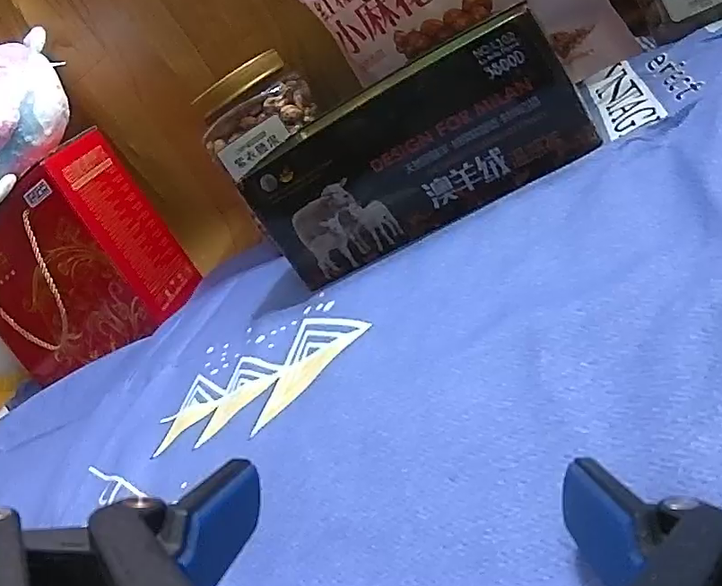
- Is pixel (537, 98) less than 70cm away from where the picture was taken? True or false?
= true
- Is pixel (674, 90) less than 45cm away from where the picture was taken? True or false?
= true
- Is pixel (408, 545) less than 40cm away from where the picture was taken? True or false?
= true
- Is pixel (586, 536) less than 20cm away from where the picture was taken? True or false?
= true
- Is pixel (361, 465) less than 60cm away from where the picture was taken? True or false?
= true
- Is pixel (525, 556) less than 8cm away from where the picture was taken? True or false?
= false
